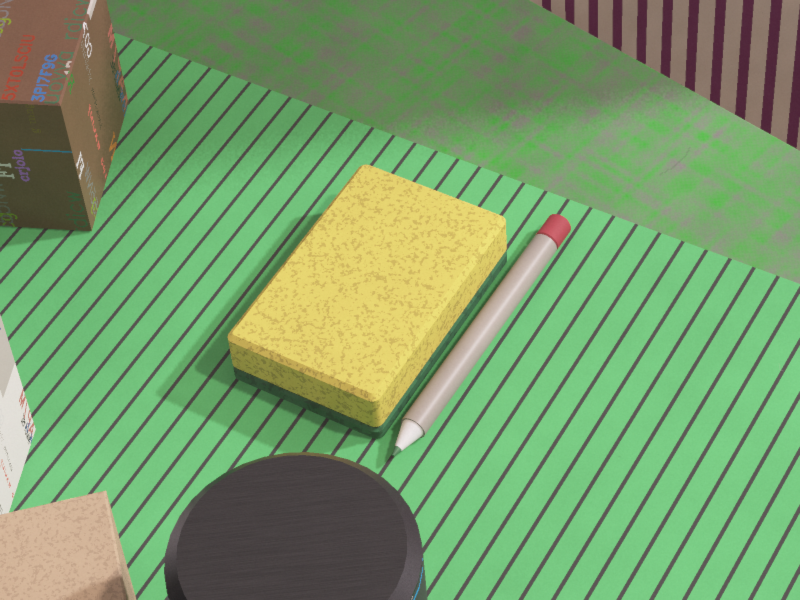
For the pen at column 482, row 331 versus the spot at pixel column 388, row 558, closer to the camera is the spot at pixel column 388, row 558.
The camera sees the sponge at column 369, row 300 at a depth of 82.0cm.
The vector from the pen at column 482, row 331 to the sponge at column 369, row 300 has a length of 4.3cm.
